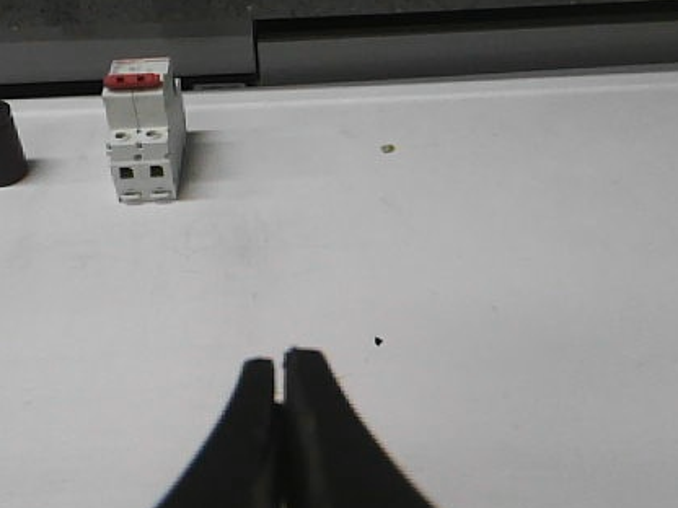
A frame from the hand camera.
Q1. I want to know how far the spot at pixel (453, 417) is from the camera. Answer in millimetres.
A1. 348 mm

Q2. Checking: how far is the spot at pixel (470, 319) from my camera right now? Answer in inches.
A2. 15.4 in

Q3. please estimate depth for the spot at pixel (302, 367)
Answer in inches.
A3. 4.4 in

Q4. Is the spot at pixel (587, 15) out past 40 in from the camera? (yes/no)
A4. no

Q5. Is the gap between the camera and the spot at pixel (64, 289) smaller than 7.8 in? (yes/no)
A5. no

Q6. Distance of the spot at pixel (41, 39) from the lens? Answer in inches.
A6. 21.3 in

